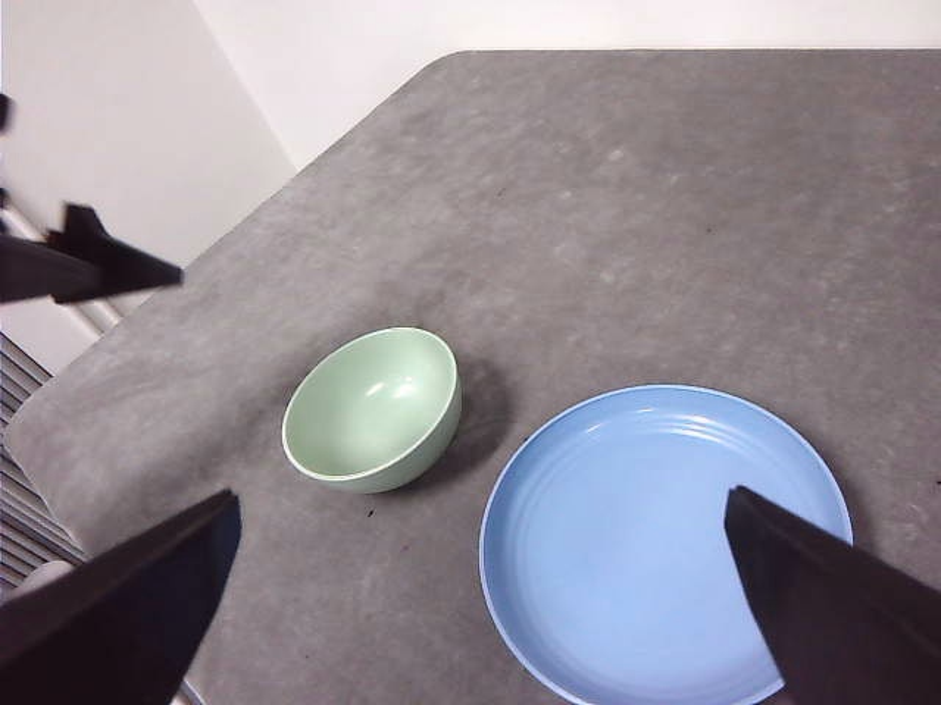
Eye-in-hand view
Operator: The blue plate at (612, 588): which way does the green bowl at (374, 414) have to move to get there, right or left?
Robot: Right
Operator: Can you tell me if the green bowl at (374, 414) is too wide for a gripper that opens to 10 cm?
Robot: Yes
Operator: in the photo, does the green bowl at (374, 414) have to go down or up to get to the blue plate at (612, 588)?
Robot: Down
